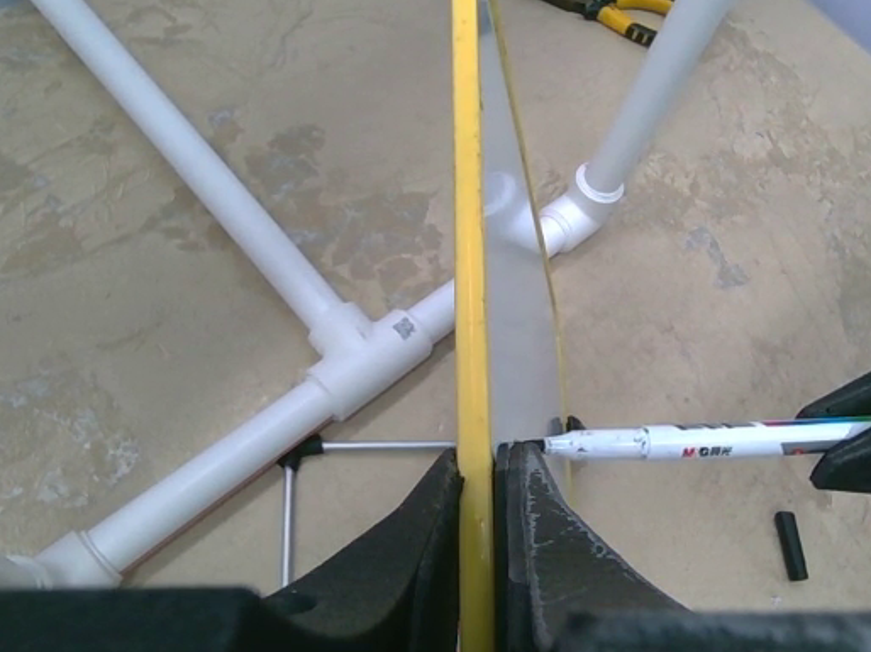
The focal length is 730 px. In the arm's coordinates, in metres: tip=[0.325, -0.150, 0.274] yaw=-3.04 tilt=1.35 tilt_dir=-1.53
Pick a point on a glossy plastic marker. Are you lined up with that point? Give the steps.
Glossy plastic marker: at (783, 437)
Where the gripper would land, going straight down: (493, 457)
Error right in the picture: about 0.092 m
Error up in the picture: about 0.026 m
Picture right, in the arm's axes = (cos(yaw), sin(yaw)) = (cos(-3.04), sin(-3.04)) = (-0.995, -0.101)
Picture up, in the arm's axes = (-sin(yaw), cos(yaw)) = (0.101, -0.995)
Move = error right * picture right + error up * picture up = 0.092 * (-0.995, -0.101) + 0.026 * (0.101, -0.995) = (-0.089, -0.035) m
Goal = tip + move = (0.325, -0.150) + (-0.089, -0.035) = (0.236, -0.185) m
Distance to move = sqrt((-0.089)^2 + (-0.035)^2) = 0.096 m
Lined up (within 0.02 m)? 0.096 >= 0.02, so no
